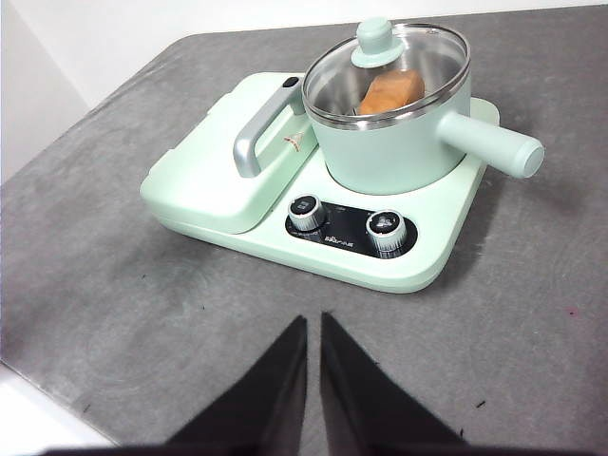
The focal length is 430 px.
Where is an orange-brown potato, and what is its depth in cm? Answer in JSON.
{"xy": [393, 89], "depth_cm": 38.4}
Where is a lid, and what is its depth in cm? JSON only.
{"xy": [431, 49], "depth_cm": 40.3}
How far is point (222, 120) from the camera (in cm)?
54.4
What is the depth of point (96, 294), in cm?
52.5
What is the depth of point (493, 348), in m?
0.34
